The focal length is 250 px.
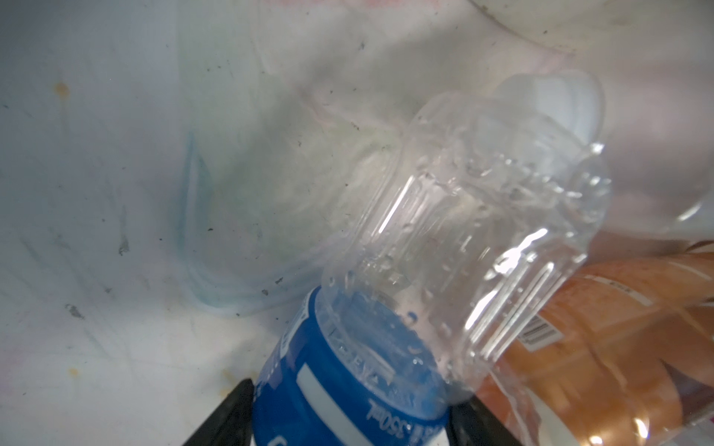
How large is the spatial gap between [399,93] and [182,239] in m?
0.114

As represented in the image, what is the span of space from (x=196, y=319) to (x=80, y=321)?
56 mm

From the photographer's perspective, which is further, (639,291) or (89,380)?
(89,380)

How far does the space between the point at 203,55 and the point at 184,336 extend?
0.397ft

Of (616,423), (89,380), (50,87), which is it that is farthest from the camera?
(89,380)

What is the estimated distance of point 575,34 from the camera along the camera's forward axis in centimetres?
9.9

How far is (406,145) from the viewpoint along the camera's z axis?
11.0 cm

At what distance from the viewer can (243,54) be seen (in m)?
0.098

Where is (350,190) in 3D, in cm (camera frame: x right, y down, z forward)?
(0.1, -2.2, 11.5)

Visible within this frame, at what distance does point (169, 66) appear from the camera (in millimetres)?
98

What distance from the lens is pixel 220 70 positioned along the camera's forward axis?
0.099 m

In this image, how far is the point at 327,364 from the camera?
0.245 ft

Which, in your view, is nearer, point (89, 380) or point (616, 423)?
point (616, 423)

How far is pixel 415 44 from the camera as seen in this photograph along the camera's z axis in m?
0.100

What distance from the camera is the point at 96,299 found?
0.121 metres

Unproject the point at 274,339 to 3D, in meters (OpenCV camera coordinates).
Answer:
(-0.039, 0.047, 0.132)

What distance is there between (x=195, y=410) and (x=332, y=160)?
14.9cm

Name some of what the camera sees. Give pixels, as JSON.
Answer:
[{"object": "clear bottle", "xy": [463, 216]}]
